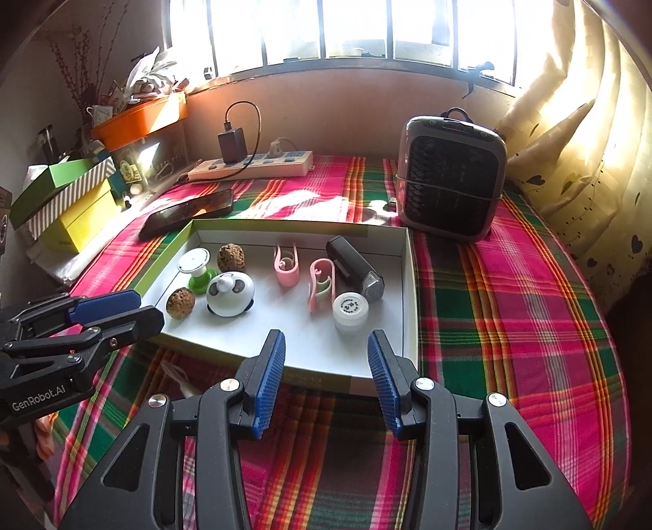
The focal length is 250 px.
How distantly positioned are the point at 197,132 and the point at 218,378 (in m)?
0.65

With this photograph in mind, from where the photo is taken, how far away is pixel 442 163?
21.1 centimetres

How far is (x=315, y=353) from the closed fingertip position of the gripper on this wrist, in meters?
0.06

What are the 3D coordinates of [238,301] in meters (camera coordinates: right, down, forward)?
(-0.071, 0.023, 0.201)

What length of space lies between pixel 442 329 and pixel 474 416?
133 millimetres

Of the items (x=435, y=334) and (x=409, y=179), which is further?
(x=409, y=179)

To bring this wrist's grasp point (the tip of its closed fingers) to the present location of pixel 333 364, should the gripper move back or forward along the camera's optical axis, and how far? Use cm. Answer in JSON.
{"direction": "forward", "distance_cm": 4.3}

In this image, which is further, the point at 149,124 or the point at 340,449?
the point at 149,124

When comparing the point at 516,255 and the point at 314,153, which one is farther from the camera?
the point at 314,153

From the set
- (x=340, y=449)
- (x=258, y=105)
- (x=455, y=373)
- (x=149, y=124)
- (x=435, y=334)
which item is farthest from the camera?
(x=258, y=105)

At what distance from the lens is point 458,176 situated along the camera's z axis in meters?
0.21

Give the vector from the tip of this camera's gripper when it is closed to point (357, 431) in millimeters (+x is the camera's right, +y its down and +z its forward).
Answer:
(20, 64, 8)

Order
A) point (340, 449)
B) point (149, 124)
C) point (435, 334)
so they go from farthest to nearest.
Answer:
point (149, 124) → point (435, 334) → point (340, 449)

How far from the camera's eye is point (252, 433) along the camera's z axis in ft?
0.21

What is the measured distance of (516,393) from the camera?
13.5cm

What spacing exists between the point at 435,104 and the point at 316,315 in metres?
0.48

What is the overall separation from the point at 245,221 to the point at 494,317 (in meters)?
0.26

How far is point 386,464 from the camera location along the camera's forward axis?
11.8cm

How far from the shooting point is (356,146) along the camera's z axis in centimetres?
49.9

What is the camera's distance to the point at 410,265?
190 mm

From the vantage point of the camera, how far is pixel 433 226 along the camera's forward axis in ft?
0.84

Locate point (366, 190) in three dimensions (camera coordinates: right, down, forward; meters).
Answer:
(0.064, -0.127, 0.365)

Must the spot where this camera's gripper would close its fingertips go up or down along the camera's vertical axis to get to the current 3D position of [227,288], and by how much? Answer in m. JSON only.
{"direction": "up", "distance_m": 0.024}

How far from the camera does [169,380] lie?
0.530ft

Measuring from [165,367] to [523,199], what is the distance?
593 millimetres

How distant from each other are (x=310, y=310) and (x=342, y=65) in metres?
0.49

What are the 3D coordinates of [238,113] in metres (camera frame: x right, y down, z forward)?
(-0.209, -0.390, 0.498)
